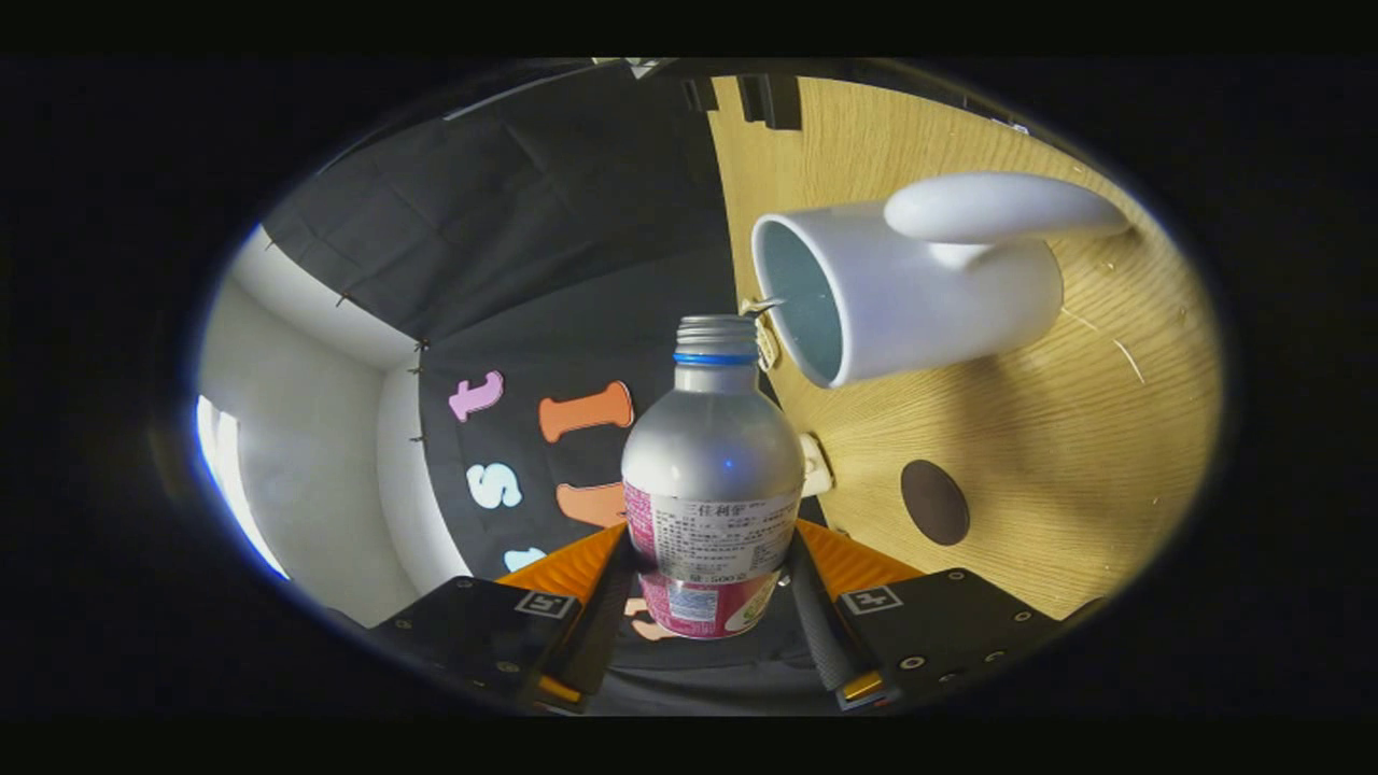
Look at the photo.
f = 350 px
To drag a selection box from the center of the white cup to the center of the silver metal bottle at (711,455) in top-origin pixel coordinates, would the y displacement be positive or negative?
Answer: positive
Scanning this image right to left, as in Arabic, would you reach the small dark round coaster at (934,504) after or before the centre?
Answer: before
